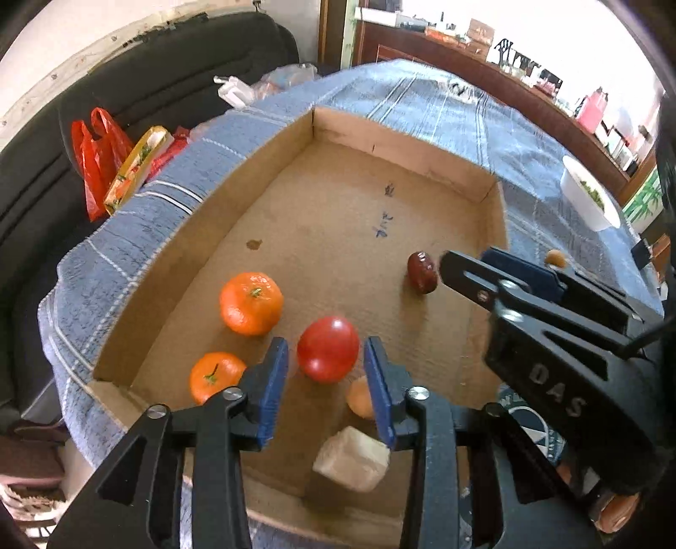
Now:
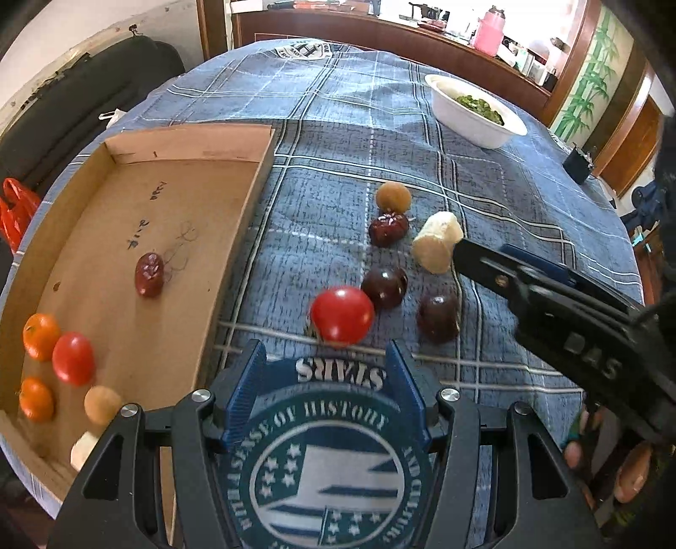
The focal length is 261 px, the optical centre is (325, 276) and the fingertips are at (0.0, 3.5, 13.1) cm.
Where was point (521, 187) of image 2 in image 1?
[611, 270]
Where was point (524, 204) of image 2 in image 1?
[611, 282]
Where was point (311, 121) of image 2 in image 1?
[499, 175]
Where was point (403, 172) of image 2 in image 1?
[554, 241]
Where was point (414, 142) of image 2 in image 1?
[559, 218]
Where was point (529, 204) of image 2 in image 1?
[613, 283]
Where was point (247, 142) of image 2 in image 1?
[472, 181]
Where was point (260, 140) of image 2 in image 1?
[483, 184]
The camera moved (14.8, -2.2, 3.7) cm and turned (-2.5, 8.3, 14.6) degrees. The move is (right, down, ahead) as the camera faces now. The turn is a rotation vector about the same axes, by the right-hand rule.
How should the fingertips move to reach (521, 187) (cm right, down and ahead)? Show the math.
Match in image 1: (611, 270)
Lens distortion: too large to triangulate
Estimated depth ≈ 21.4 cm
Right of the camera ≈ 21.6 cm
Down from the camera ≈ -9.8 cm
Offset = (right, down, depth) - fingertips = (21.6, -9.8, 21.4) - (0.0, 3.5, 13.1) = (21.6, -13.3, 8.3) cm
Between the fingers? no
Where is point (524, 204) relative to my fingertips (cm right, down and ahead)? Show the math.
Match in image 1: (611, 282)
Lens distortion: too large to triangulate
Estimated depth ≈ 21.2 cm
Right of the camera ≈ 21.5 cm
Down from the camera ≈ -7.8 cm
Offset = (right, down, depth) - fingertips = (21.5, -7.8, 21.2) - (0.0, 3.5, 13.1) = (21.5, -11.3, 8.1) cm
Between the fingers? no
